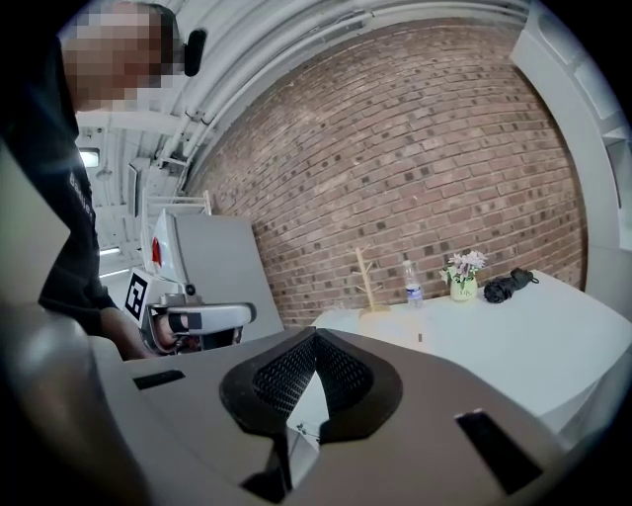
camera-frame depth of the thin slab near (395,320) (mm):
554
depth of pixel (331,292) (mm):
866
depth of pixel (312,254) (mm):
886
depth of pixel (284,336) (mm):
94
